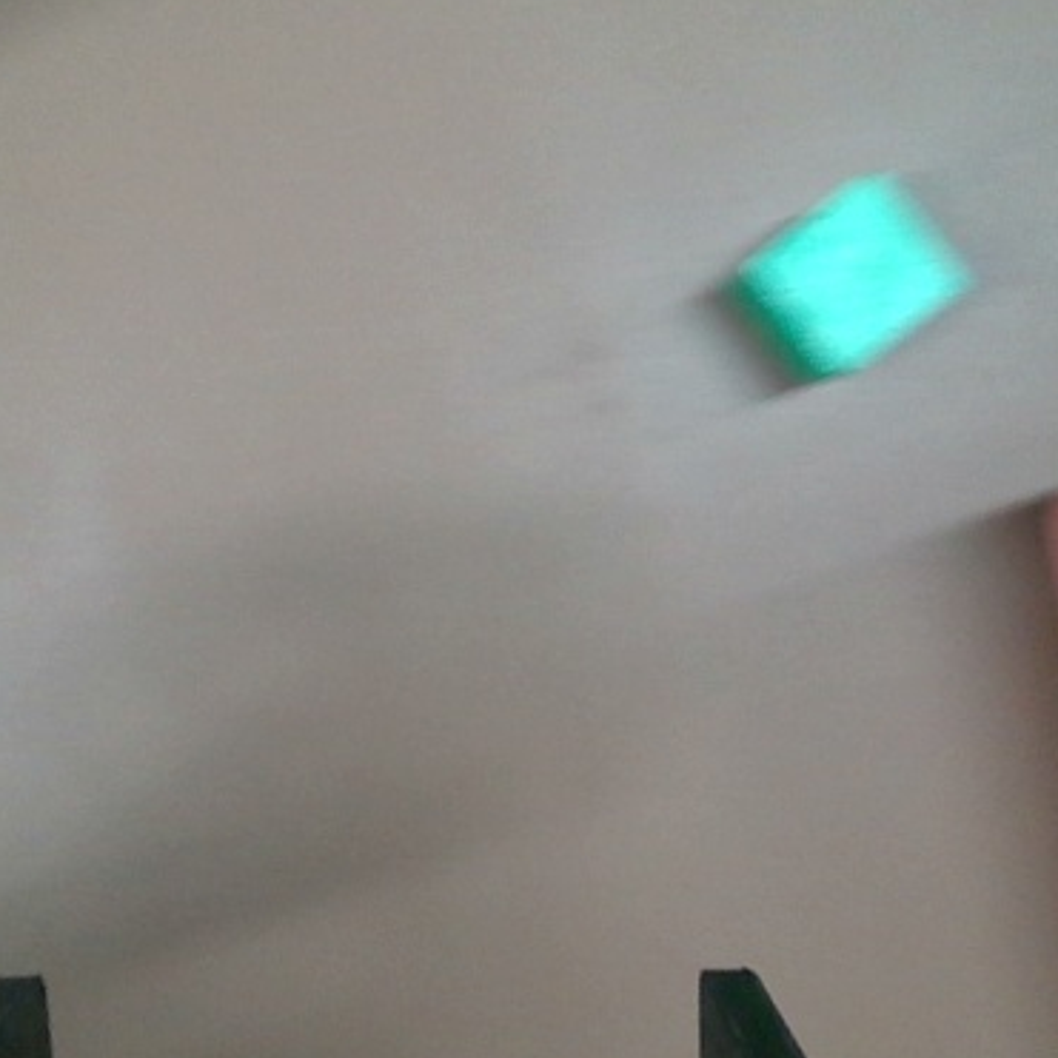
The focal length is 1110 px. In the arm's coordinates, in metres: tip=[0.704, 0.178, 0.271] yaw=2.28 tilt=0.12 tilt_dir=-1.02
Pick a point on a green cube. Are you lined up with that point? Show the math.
Green cube: pixel (845, 283)
Spot straight below the gripper: (496, 666)
Error right in the image ≈ 0.121 m
Error up in the image ≈ 0.138 m
Image right, in the arm's axes = (cos(yaw), sin(yaw)) = (cos(2.28), sin(2.28)) = (-0.651, 0.759)
Image up, in the arm's axes = (-sin(yaw), cos(yaw)) = (-0.759, -0.651)
Move = error right × image right + error up × image up = 0.121 × (-0.651, 0.759) + 0.138 × (-0.759, -0.651) = (-0.184, 0.002) m
Goal = tip + move = (0.704, 0.178) + (-0.184, 0.002) = (0.520, 0.180) m
Distance to move = √((-0.184)² + 0.002²) = 0.184 m
Lined up (within 0.02 m)? 0.184 ≥ 0.02, so no
